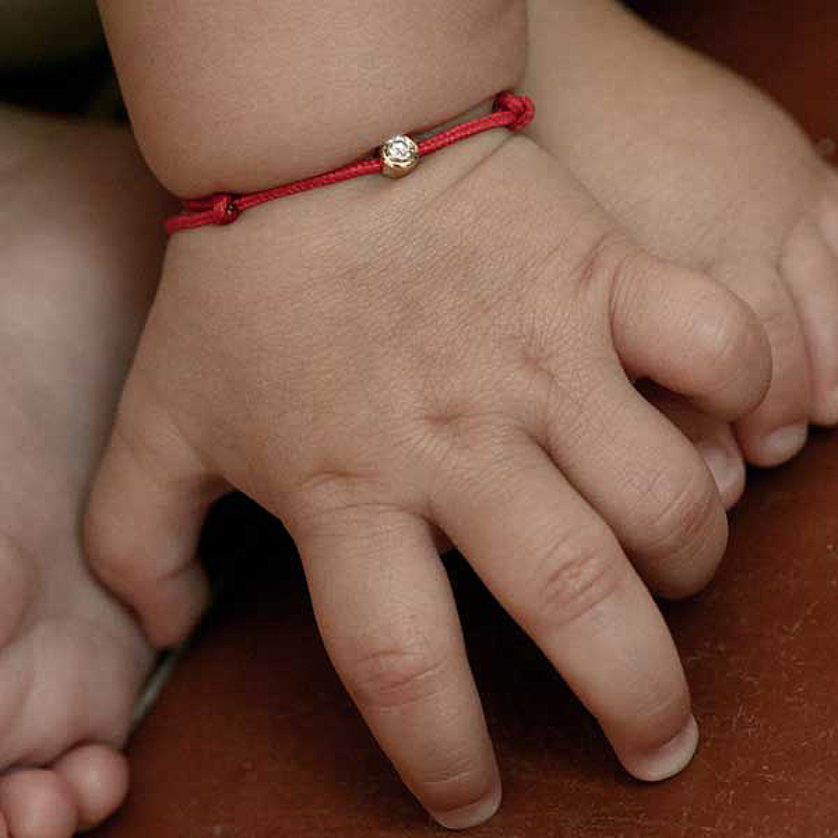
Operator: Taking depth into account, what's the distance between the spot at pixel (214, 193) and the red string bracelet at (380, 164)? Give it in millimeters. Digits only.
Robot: 19
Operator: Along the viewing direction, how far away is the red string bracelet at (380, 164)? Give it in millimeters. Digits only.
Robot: 214
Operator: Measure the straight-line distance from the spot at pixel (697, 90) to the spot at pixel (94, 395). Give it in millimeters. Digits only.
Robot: 81
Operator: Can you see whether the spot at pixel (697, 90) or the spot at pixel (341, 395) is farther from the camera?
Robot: spot at pixel (697, 90)
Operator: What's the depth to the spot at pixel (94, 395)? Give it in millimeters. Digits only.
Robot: 249
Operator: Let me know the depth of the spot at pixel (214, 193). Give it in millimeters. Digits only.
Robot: 222
